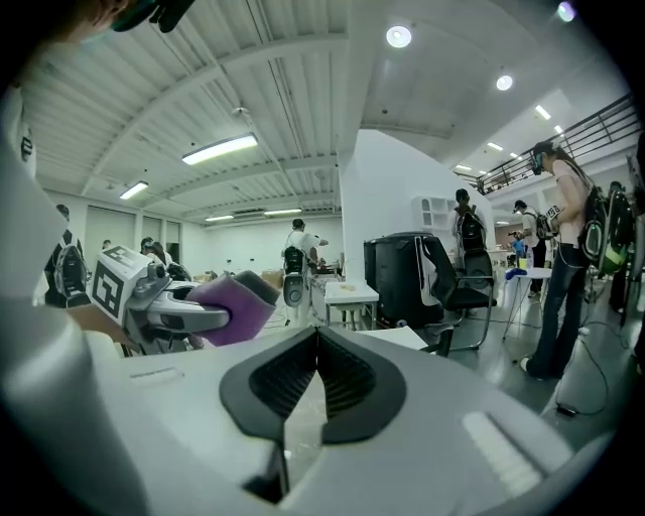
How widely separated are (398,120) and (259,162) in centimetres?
554.2

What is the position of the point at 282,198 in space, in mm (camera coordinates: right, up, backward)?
(-1082, 1640, -4234)

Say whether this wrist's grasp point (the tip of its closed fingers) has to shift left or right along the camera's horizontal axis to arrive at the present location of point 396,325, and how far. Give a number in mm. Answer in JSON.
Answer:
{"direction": "right", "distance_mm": 809}

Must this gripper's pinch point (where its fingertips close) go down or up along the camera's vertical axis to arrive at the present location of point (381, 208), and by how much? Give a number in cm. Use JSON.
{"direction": "up", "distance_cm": 93.7}

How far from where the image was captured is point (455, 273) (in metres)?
0.960

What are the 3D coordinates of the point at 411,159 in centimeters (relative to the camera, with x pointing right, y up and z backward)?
(201.3, 207.5, -273.7)

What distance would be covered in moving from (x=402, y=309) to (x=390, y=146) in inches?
130.73

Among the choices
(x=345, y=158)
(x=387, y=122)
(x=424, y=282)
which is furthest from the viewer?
(x=387, y=122)

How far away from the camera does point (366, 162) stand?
277.6 centimetres

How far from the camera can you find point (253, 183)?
10.931ft

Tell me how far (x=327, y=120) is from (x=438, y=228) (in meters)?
2.680

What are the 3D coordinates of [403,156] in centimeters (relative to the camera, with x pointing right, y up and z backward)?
(182.5, 212.9, -275.1)

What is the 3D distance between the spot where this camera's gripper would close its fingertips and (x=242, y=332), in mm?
128

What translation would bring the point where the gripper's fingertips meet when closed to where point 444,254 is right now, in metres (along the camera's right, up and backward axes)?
(0.984, 0.051, -0.892)

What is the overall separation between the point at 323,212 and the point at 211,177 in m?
3.303

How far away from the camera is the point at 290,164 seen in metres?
2.543

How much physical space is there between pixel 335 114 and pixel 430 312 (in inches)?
104.66

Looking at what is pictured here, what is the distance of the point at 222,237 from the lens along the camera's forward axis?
16.275ft

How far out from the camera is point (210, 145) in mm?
1499

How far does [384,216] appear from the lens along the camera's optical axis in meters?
2.731

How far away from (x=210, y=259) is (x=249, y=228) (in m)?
1.966

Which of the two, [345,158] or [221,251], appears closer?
[345,158]

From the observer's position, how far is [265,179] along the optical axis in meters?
3.210

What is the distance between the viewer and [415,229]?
2.669 meters

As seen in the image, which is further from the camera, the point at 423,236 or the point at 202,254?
the point at 202,254

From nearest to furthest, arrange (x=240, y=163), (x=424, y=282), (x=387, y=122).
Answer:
1. (x=424, y=282)
2. (x=240, y=163)
3. (x=387, y=122)

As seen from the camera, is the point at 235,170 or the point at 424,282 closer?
the point at 424,282
